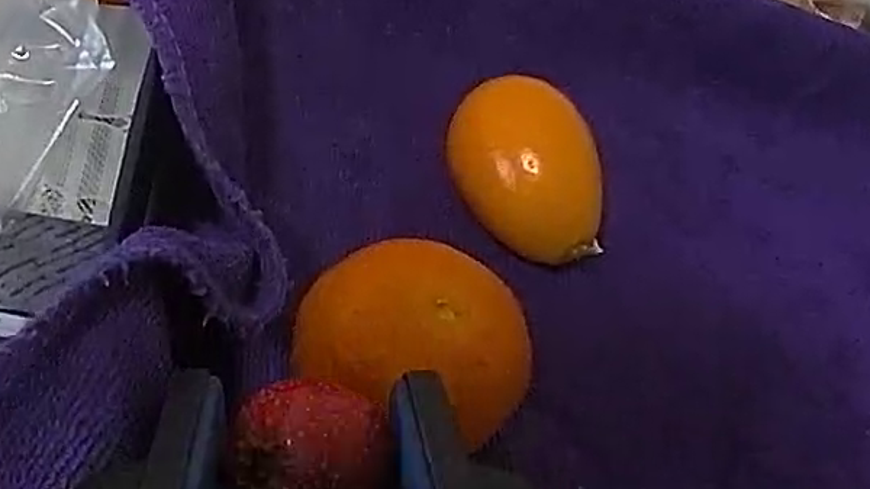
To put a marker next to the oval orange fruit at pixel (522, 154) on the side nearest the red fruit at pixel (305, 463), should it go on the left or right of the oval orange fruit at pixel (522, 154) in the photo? Left.
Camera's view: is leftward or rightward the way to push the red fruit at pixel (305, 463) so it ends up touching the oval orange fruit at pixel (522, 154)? Rightward.
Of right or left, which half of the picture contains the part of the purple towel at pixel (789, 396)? Right.
